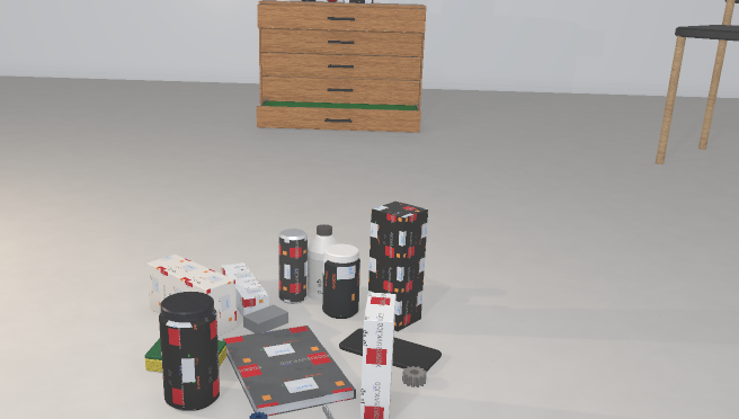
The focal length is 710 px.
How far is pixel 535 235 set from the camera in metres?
1.753

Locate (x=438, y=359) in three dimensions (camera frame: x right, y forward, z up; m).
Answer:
(0.112, 1.155, -0.244)

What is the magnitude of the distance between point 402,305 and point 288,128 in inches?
69.87

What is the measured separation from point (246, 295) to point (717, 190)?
1.606 meters

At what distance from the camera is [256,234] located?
1.689 m

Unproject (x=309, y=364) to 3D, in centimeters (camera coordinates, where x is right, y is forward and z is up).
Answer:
(-9.3, 109.4, -23.9)

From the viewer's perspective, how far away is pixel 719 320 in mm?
1337

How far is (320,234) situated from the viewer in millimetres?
1330

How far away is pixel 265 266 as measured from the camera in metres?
1.505

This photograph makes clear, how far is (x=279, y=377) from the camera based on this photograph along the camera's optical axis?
1054 mm

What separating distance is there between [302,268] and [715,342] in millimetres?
739

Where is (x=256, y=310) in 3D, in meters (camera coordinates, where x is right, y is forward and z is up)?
(-0.202, 1.267, -0.180)

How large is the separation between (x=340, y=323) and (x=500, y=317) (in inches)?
11.69

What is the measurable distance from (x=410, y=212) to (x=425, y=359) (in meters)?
0.247

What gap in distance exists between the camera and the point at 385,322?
0.929m

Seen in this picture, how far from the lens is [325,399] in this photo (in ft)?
3.339

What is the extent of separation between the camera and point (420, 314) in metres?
1.288

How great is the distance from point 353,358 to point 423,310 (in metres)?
0.228
